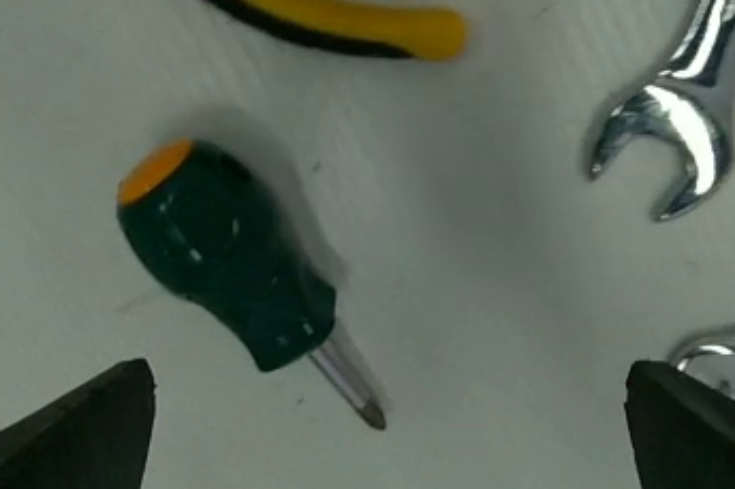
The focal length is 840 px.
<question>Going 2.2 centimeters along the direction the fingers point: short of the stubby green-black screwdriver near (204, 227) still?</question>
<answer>yes</answer>
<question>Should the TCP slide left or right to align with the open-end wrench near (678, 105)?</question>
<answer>Right, judging by the image.</answer>
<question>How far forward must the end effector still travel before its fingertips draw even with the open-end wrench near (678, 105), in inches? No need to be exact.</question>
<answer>3 inches in the pointing direction.</answer>
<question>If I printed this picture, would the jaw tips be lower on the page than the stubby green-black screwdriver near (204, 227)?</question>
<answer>Yes.</answer>
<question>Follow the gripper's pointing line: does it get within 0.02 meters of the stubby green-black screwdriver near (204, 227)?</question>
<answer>no</answer>
